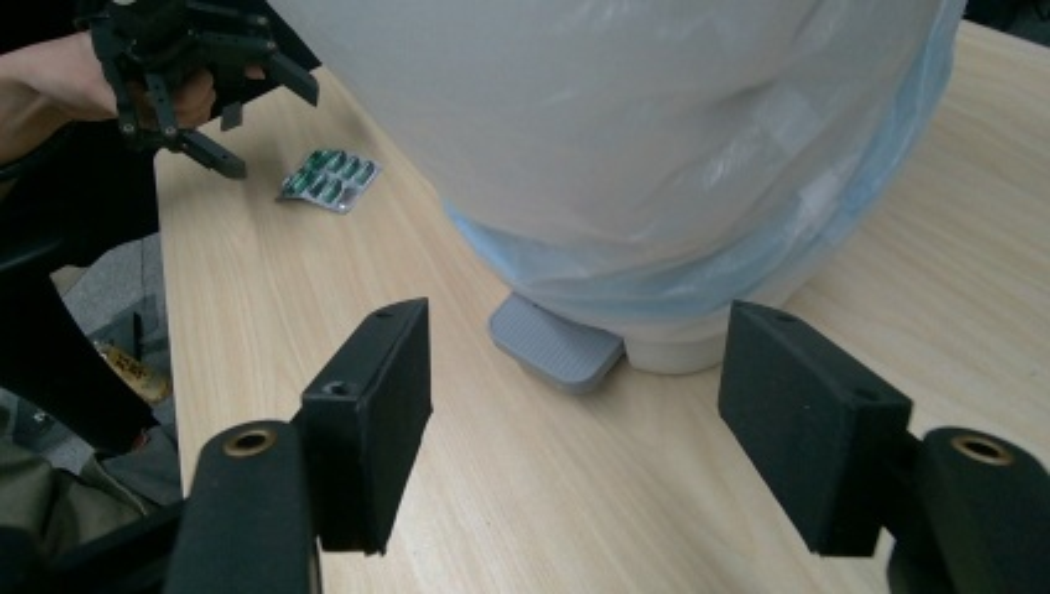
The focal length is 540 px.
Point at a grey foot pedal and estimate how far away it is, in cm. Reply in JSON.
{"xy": [563, 350], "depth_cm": 26.1}
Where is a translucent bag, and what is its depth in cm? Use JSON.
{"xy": [657, 142], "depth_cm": 13.3}
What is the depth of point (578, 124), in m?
0.128
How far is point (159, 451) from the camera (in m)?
0.431
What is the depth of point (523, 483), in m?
0.258
